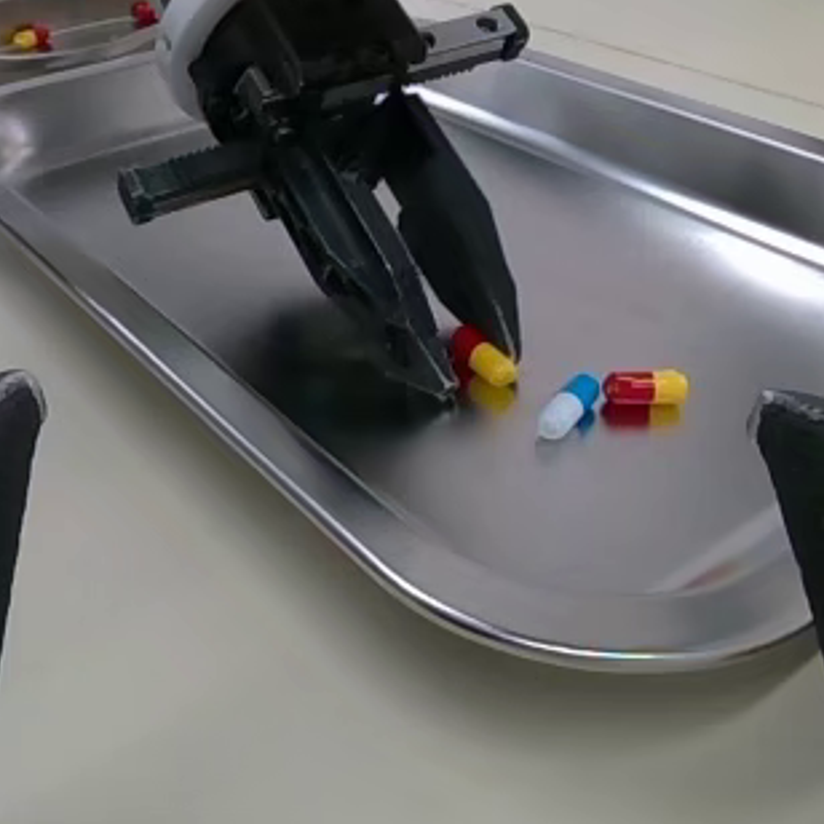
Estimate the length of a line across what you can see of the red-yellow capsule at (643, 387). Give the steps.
Physical size ≈ 2.0 cm
Opposite edges: (605, 387), (688, 387)
Size in pixels = 688 - 605 = 83 px
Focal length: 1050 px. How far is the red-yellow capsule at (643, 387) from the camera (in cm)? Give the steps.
Distance from the camera = focal length · physical size / size in pixels = 1050 · 2.0 / 83 = 25.3 cm
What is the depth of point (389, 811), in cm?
16.1
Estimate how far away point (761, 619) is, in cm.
15.3
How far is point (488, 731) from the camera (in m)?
0.173
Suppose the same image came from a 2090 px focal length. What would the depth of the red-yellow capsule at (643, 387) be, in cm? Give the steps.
Distance from the camera = focal length · physical size / size in pixels = 2090 · 2.0 / 83 = 50.4 cm
